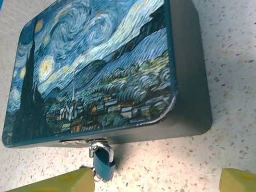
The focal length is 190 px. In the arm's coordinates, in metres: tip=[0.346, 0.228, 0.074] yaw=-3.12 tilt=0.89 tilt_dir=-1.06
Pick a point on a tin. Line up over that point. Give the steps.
Tin: at (95, 63)
Where the gripper would land: (198, 173)
Offset right in the picture ≈ -0.037 m
Offset up in the picture ≈ 0.069 m
Picture right, in the arm's axes = (cos(yaw), sin(yaw)) = (cos(-3.12), sin(-3.12)) = (-1.000, -0.022)
Picture up, in the arm's axes = (-sin(yaw), cos(yaw)) = (0.022, -1.000)
Move = offset right × picture right + offset up × picture up = -0.037 × (-1.000, -0.022) + 0.069 × (0.022, -1.000) = (0.039, -0.068) m
New position = tip + move = (0.346, 0.228) + (0.039, -0.068) = (0.385, 0.160) m
Distance to move = √(0.039² + (-0.068)²) = 0.078 m
Lined up to begin with (within 0.02 m)? 0.078 ≥ 0.02, so no
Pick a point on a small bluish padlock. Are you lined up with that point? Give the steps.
Small bluish padlock: at (103, 164)
Where the gripper would land: (198, 173)
Offset right in the picture ≈ -0.076 m
Offset up in the picture ≈ 0.008 m
Picture right, in the arm's axes = (cos(yaw), sin(yaw)) = (cos(-3.12), sin(-3.12)) = (-1.000, -0.022)
Picture up, in the arm's axes = (-sin(yaw), cos(yaw)) = (0.022, -1.000)
Move = offset right × picture right + offset up × picture up = -0.076 × (-1.000, -0.022) + 0.008 × (0.022, -1.000) = (0.076, -0.006) m
New position = tip + move = (0.346, 0.228) + (0.076, -0.006) = (0.422, 0.222) m
Distance to move = √(0.076² + (-0.006)²) = 0.076 m
Lined up (within 0.02 m)? 0.076 ≥ 0.02, so no
